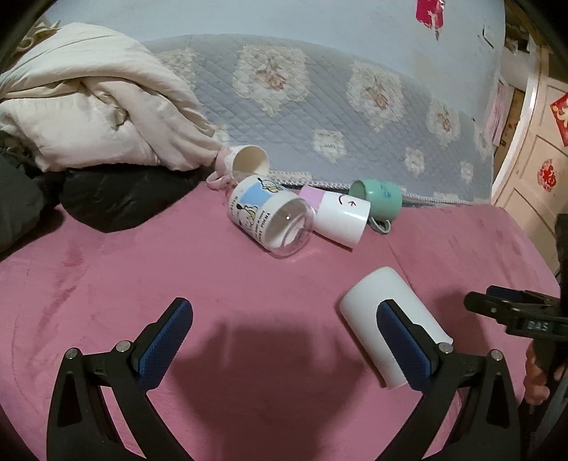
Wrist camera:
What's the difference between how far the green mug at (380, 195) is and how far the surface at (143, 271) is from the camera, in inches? 6.7
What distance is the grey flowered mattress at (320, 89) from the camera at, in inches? 17.9
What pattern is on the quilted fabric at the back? It has pale flowers on a grey-blue background.
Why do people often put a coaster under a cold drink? To protect the table from moisture
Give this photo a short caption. Robot gripper over cups on a pink sheet
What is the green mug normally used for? Holding drinks
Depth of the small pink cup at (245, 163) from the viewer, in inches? 15.0
